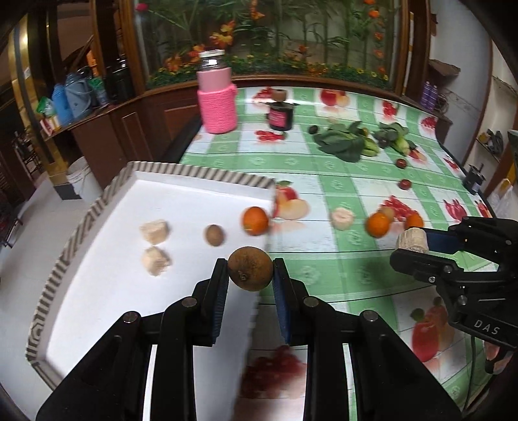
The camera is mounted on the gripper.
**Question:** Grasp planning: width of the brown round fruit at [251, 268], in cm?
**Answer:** 2.5 cm.

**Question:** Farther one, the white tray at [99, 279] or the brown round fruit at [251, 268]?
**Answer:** The white tray.

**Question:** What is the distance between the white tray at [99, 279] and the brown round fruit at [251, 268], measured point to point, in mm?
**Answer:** 192 mm.

